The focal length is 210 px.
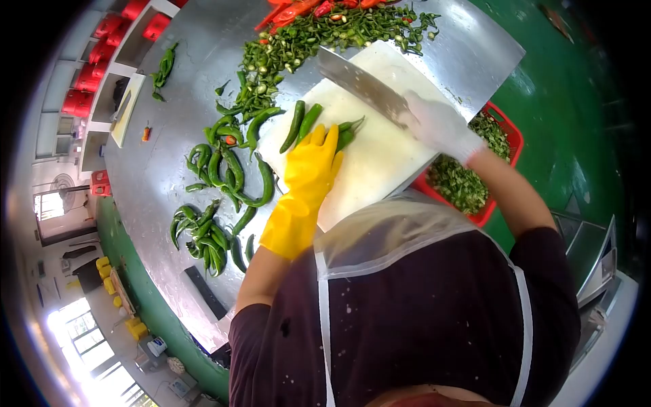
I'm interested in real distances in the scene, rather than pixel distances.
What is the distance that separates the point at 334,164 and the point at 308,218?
123 mm

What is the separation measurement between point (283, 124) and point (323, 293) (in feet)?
1.347

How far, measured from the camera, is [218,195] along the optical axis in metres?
0.566

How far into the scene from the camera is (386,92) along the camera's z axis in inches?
11.44

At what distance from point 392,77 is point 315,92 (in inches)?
7.27

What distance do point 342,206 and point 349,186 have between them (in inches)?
1.85

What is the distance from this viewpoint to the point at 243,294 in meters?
0.308

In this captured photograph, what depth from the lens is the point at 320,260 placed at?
240 millimetres

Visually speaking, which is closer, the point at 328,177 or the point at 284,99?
the point at 328,177

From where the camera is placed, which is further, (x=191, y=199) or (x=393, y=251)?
(x=191, y=199)

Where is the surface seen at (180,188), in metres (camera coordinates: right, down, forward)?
(-0.547, -0.087, 0.607)

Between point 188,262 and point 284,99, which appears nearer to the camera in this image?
point 284,99

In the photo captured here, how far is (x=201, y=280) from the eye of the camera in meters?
0.645

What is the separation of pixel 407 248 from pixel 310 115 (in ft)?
1.230

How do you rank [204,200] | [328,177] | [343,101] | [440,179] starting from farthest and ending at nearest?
1. [440,179]
2. [204,200]
3. [343,101]
4. [328,177]

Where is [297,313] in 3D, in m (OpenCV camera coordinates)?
(-0.036, 0.108, 0.202)

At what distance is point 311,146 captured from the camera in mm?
380

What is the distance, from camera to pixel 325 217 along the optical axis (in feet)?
1.610

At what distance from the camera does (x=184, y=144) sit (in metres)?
0.581

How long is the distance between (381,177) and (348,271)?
28.7 cm

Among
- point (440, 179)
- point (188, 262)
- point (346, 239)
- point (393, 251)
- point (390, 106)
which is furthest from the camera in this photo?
point (440, 179)

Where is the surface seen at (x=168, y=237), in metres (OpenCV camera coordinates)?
(-0.674, 0.105, 0.664)

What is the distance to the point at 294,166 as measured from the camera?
1.270ft
